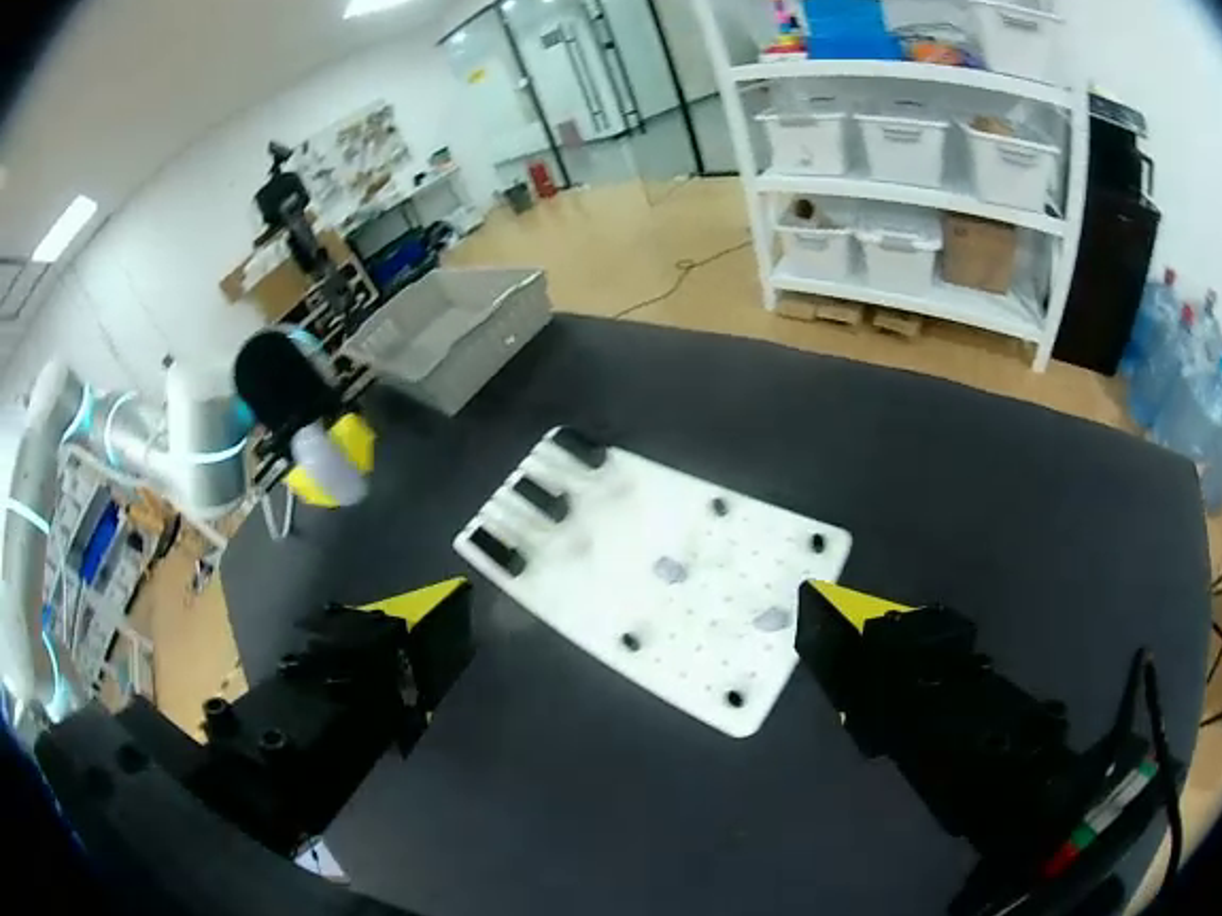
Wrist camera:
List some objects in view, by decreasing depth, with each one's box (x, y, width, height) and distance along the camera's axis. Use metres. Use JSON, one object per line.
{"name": "clear plastic bin", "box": [776, 204, 78, 77], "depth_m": 1.481}
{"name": "clear plastic bin", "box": [856, 204, 88, 91], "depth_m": 1.274}
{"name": "cardboard box", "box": [941, 215, 77, 78], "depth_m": 1.205}
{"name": "white metal shelf", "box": [754, 172, 315, 64], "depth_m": 1.202}
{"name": "white metal shelf", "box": [771, 259, 272, 83], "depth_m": 1.199}
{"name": "clear plastic bin", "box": [757, 111, 91, 65], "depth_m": 1.176}
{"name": "clear plastic bin", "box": [856, 102, 92, 85], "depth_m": 0.992}
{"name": "grey plastic crate", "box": [342, 268, 208, 146], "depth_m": 0.702}
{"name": "white perforated board", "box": [455, 431, 397, 306], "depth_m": 0.301}

